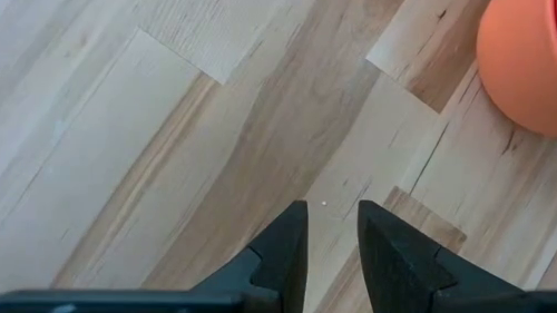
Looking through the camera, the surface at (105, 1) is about 15.5 centimetres away.
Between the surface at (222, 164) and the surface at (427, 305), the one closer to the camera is the surface at (427, 305).
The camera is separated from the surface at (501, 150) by 16.6 centimetres.
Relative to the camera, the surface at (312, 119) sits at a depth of 16.0 centimetres.
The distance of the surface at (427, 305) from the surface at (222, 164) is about 11.1 centimetres.
